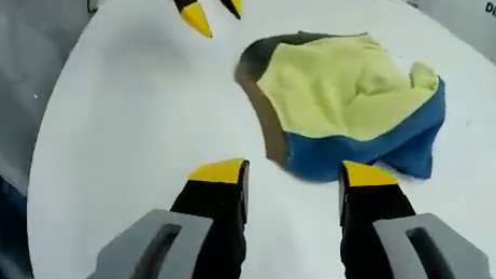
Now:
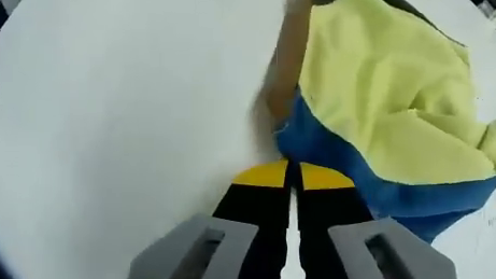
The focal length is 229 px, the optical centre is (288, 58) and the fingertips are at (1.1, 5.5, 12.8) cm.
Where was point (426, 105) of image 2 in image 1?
[365, 87]
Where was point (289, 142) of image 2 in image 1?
[299, 158]
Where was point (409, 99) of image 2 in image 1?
[353, 91]
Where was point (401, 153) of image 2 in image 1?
[370, 119]
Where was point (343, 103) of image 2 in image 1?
[318, 117]
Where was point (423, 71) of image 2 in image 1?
[350, 69]
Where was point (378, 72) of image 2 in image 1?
[325, 88]
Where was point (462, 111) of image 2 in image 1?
[388, 76]
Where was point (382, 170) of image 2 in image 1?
[366, 135]
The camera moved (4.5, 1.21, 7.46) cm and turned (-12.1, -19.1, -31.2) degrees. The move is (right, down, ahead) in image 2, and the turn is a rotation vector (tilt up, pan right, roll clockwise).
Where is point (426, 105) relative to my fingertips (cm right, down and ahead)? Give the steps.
Same point in image 1: (365, 87)
Lens distortion: too large to triangulate
Depth by eye ≈ 16.4 cm
Right of the camera ≈ 11.5 cm
Down from the camera ≈ 3.9 cm
Offset = (right, down, depth) - fingertips = (11.5, 3.9, 16.4) - (1.1, 5.5, 12.8) = (10.4, -1.6, 3.6) cm
If I closed now, would that point be between the fingertips? no
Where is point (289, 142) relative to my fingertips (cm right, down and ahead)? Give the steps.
Same point in image 1: (299, 158)
Lens distortion: too large to triangulate
Depth by eye ≈ 13.3 cm
Right of the camera ≈ 0.1 cm
Down from the camera ≈ 5.1 cm
Offset = (right, down, depth) - fingertips = (0.1, 5.1, 13.3) - (1.1, 5.5, 12.8) = (-1.0, -0.4, 0.5) cm
If I closed now, would that point be between the fingertips? maybe
